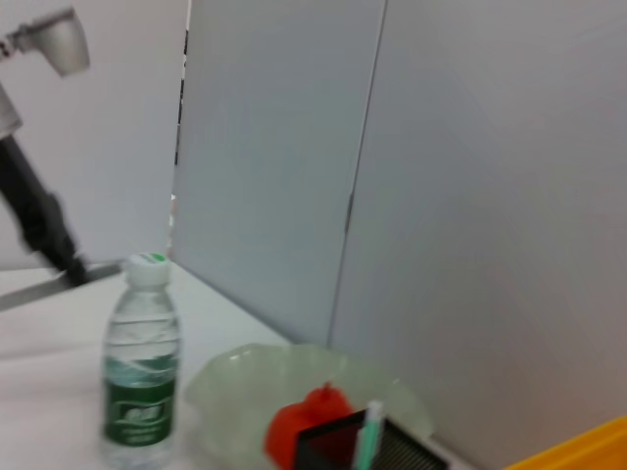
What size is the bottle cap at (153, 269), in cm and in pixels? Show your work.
Physical size ~ 3.1 cm
Edge pixels: (126, 269), (169, 269)
Apparent size = 169 - 126 = 43 px
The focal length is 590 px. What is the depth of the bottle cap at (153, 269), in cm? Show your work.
Depth = focal length * physical size / apparent size = 590 * 3.1 / 43 = 42.5 cm
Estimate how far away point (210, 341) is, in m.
0.736
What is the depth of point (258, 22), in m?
0.798
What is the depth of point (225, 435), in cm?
52.8
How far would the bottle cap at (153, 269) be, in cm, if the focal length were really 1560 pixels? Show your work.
Depth = focal length * physical size / apparent size = 1560 * 3.1 / 43 = 112.5 cm
